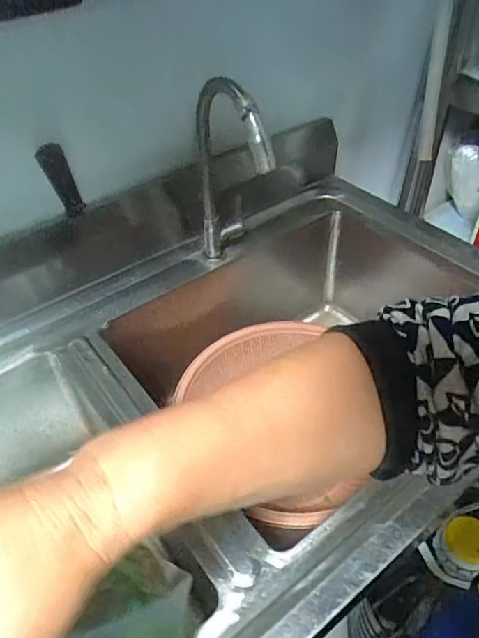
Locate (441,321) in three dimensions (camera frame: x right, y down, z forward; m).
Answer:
(0.106, 0.001, 0.261)

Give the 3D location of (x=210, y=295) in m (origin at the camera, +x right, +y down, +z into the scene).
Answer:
(-0.057, -0.046, 0.969)

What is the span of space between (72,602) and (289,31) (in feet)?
2.784

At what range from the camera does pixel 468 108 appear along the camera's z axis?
99.1 cm

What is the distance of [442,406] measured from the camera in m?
0.251

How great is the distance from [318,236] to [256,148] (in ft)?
1.267

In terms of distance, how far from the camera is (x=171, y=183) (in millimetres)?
787

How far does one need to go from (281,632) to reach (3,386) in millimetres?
460

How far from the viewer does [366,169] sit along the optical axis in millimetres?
1191

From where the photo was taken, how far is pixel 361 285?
99.3 cm

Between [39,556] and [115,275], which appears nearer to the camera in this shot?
[39,556]

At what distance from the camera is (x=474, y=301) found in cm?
26.5

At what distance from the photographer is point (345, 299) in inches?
40.70

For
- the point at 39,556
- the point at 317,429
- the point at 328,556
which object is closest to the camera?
the point at 39,556

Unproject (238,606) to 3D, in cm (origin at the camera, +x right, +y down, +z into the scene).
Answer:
(-0.1, 26.0, 44.5)

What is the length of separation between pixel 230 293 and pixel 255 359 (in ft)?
0.522

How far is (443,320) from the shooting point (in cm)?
26.2

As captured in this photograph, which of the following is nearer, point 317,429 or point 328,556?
point 317,429

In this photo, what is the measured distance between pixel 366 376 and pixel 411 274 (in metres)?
0.663

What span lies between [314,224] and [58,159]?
46.1 centimetres

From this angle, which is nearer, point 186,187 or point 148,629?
point 148,629

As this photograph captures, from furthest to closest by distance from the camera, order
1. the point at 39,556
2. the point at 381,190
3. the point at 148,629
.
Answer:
the point at 381,190
the point at 148,629
the point at 39,556

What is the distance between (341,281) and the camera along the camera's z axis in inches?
40.32
